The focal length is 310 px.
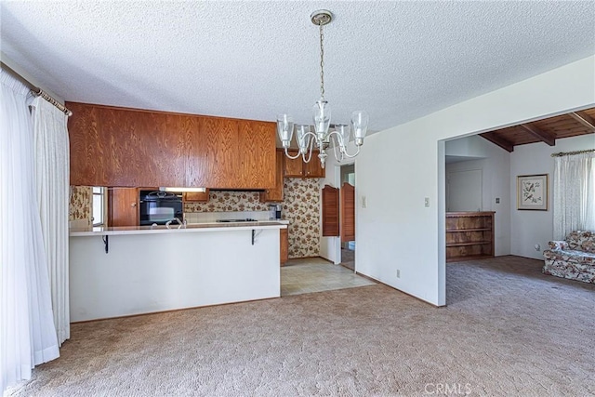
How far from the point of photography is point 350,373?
2293 millimetres

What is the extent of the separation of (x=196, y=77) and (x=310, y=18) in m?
1.28

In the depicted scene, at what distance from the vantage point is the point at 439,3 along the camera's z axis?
1.64 m

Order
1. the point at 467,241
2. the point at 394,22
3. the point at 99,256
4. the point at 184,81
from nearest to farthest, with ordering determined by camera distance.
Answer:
the point at 394,22, the point at 184,81, the point at 99,256, the point at 467,241

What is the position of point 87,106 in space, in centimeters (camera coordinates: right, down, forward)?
(-233, -102, 343)

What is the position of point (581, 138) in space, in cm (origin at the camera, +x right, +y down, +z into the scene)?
(539, -115, 587)

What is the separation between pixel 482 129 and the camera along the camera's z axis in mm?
3158

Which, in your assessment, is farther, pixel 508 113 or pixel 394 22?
pixel 508 113

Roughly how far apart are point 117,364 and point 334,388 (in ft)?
5.57

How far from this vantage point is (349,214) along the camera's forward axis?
618cm

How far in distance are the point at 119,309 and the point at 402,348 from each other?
9.87ft

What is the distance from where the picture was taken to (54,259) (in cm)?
265

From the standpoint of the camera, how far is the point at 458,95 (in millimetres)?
3119

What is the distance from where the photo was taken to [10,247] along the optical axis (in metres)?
2.06

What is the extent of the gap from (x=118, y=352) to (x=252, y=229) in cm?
185

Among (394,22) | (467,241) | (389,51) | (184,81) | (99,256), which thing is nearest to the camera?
(394,22)

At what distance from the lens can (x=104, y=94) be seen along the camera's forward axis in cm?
308

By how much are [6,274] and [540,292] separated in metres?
5.85

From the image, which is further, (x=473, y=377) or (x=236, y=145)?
(x=236, y=145)

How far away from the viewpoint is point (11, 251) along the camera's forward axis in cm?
206

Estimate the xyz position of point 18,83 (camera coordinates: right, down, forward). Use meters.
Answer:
(-1.93, -0.80, 2.13)

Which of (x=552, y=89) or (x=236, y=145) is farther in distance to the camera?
(x=236, y=145)

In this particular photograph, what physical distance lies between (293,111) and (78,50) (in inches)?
82.4
